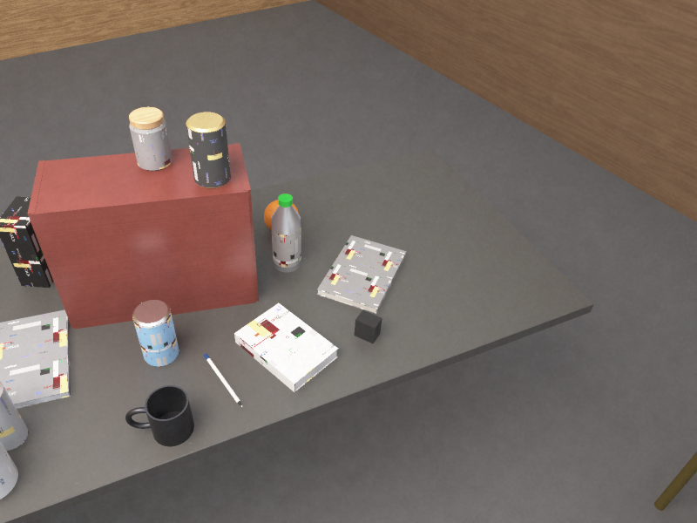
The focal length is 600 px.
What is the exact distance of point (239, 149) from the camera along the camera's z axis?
1.19 metres

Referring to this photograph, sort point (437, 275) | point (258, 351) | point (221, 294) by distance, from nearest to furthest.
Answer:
1. point (258, 351)
2. point (221, 294)
3. point (437, 275)

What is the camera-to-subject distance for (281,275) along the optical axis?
4.429 feet

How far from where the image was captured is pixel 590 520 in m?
1.66

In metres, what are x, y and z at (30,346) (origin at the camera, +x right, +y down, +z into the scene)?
(-0.605, 0.162, 1.152)

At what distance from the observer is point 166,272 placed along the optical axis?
3.835 feet

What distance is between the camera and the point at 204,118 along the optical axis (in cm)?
103.4

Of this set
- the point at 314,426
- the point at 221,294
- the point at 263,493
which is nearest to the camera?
the point at 221,294

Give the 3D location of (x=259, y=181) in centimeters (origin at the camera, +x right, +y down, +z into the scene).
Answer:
(-40.8, -36.4, 275.9)

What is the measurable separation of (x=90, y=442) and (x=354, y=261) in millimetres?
649

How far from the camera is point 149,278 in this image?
1168mm

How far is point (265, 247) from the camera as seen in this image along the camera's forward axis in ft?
4.65

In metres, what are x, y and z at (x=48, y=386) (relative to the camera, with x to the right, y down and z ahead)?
(-0.540, 0.225, 1.087)

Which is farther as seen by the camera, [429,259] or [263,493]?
[263,493]

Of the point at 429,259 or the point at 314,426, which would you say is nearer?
the point at 429,259

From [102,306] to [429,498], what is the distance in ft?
3.40

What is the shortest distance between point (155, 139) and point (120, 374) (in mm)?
440

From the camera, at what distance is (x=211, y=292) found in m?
1.23

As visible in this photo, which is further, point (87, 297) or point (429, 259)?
point (429, 259)

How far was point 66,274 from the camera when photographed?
43.80 inches

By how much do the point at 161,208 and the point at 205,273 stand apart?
178 millimetres

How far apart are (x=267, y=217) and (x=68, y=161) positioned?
17.59 inches

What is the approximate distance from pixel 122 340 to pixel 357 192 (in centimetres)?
70.9
